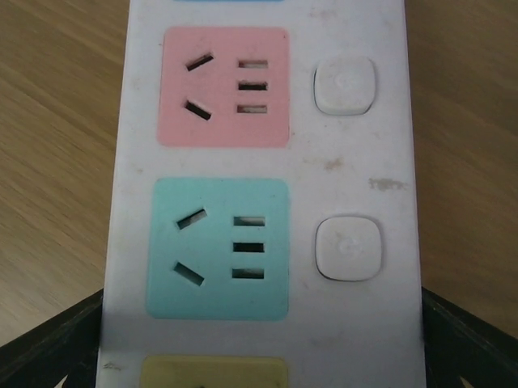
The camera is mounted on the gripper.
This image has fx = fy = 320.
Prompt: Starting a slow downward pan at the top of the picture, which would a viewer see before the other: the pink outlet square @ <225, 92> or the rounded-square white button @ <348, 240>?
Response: the pink outlet square

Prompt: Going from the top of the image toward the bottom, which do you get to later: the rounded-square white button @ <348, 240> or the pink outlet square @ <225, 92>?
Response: the rounded-square white button

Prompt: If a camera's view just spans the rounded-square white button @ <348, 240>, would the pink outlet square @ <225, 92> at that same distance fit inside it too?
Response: no

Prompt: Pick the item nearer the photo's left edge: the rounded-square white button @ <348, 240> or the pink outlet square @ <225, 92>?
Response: the pink outlet square

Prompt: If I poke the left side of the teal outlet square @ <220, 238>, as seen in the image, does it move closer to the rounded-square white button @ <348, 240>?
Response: yes

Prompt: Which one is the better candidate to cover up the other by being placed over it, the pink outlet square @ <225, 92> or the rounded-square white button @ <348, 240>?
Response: the pink outlet square

